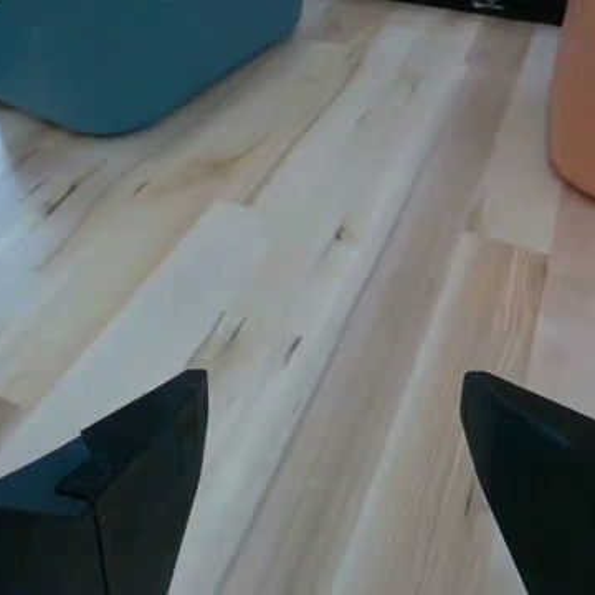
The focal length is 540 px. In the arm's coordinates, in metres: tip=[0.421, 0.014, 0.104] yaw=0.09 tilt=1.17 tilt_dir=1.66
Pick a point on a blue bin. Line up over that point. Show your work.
Blue bin: at (93, 63)
Going straight down, the gripper lands at: (312, 570)
Offset right in the image ≈ -0.118 m
Offset up in the image ≈ 0.242 m
Image right, in the arm's axes = (cos(yaw), sin(yaw)) = (cos(0.09), sin(0.09)) = (0.996, 0.090)
Image up, in the arm's axes = (-sin(yaw), cos(yaw)) = (-0.090, 0.996)
Move = offset right * image right + offset up * image up = -0.118 * (0.996, 0.090) + 0.242 * (-0.090, 0.996) = (-0.139, 0.230) m
Target = tip + move = (0.421, 0.014) + (-0.139, 0.230) = (0.282, 0.244) m
Length of the move = sqrt((-0.139)^2 + 0.230^2) = 0.269 m
Lined up to begin with (within 0.02 m)? 0.269 >= 0.02, so no
